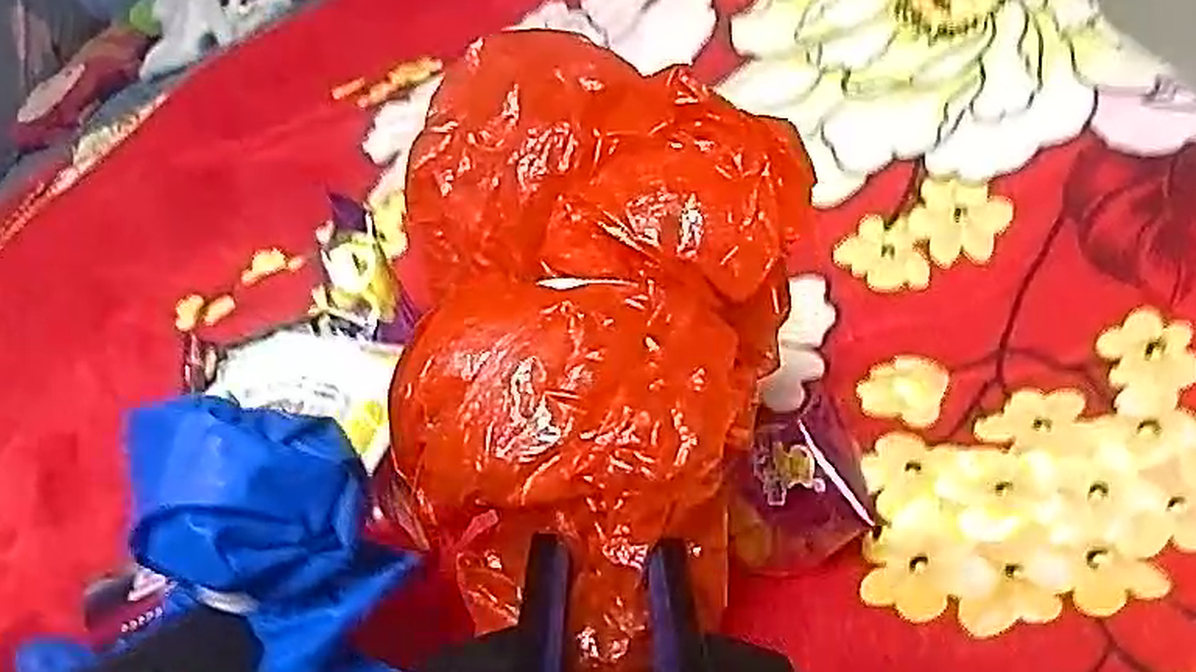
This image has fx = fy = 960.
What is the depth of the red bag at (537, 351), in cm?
13.4
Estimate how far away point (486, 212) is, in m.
0.143
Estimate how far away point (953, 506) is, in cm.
18.0
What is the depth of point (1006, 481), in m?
0.180
